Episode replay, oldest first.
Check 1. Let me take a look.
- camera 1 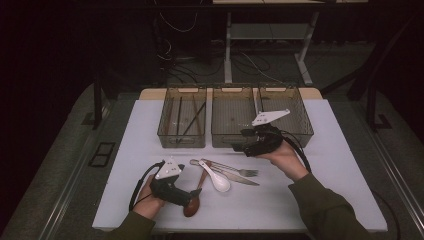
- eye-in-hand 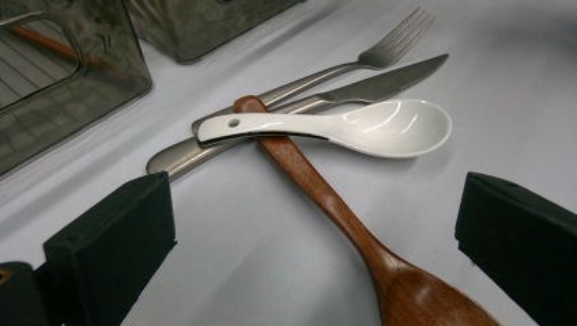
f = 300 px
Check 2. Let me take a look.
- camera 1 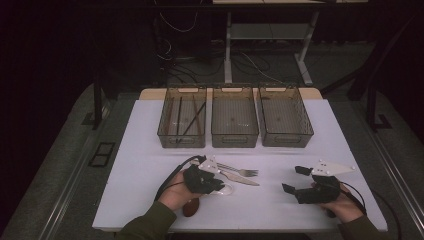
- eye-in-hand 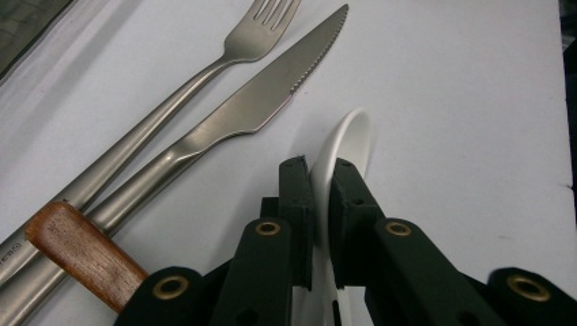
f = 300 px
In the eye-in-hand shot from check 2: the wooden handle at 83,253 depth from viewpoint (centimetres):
9.6
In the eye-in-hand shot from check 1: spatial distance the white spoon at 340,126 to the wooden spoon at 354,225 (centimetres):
5.8
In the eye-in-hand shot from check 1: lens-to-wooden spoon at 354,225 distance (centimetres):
12.5
